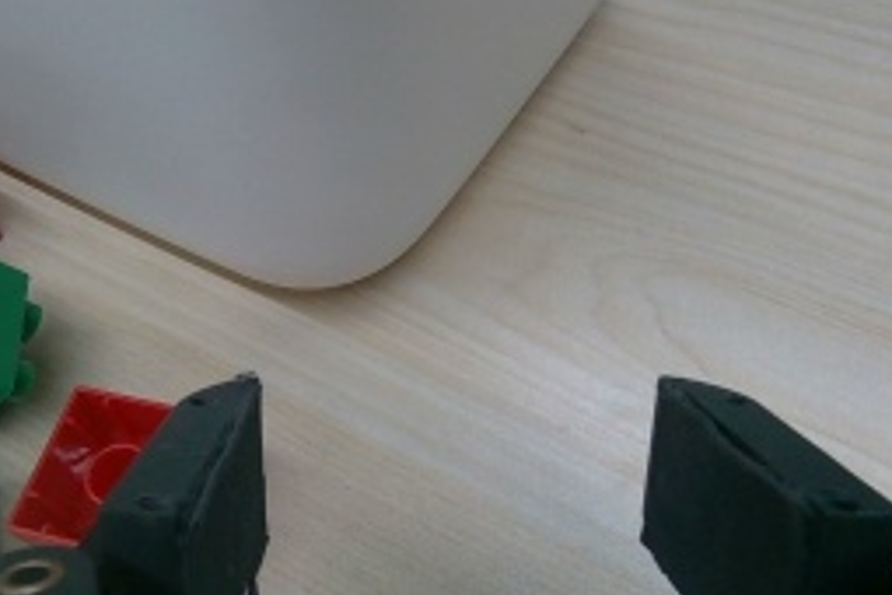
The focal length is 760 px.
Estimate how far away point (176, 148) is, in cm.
15.0
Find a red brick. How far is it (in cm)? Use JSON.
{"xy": [85, 460], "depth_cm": 15.2}
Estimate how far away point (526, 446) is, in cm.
16.7
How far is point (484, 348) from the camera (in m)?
0.18
